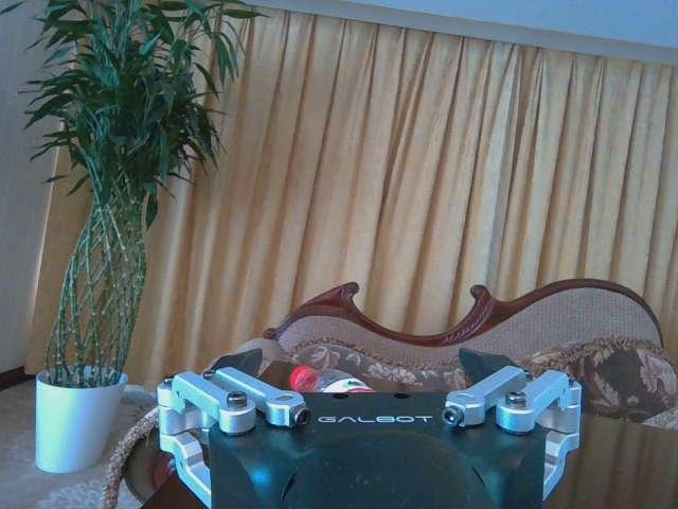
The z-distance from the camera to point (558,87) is 235 cm.
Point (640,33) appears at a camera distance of 198 cm.
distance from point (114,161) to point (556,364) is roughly 188 cm
